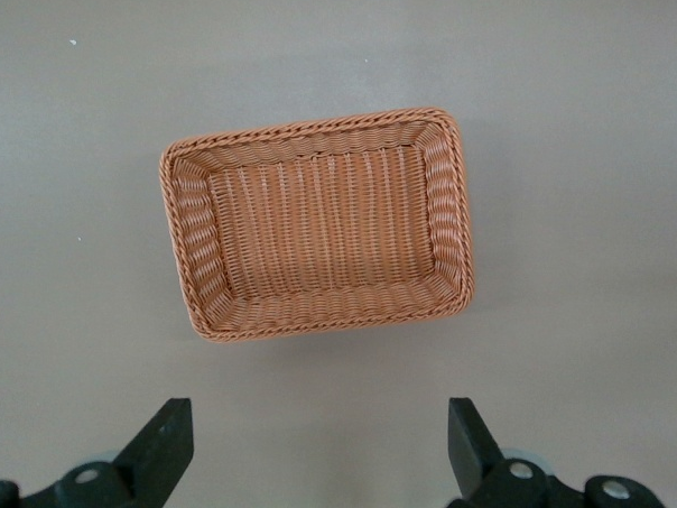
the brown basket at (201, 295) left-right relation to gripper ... Left
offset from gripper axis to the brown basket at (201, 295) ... Left by 17.1 cm, down by 3.3 cm
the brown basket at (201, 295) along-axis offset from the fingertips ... 36.4 cm
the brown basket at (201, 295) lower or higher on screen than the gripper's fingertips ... Higher
